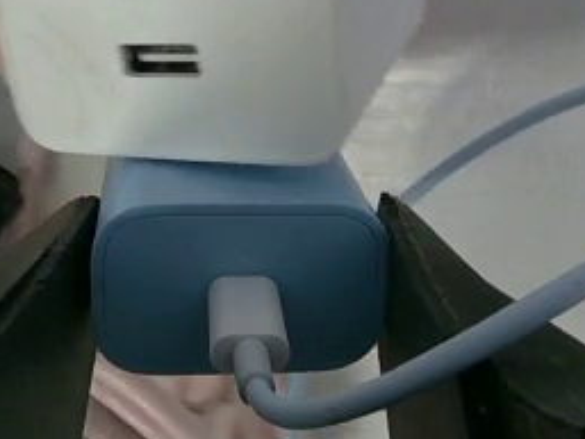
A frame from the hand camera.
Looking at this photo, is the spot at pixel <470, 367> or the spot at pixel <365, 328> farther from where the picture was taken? the spot at pixel <365, 328>
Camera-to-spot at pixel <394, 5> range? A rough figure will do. 154 millimeters
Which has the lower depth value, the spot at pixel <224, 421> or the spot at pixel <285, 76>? the spot at pixel <285, 76>
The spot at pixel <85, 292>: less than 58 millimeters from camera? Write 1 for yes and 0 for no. 0
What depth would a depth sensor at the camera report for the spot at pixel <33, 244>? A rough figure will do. 121 millimeters
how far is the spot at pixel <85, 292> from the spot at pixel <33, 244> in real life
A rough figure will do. 12 millimeters
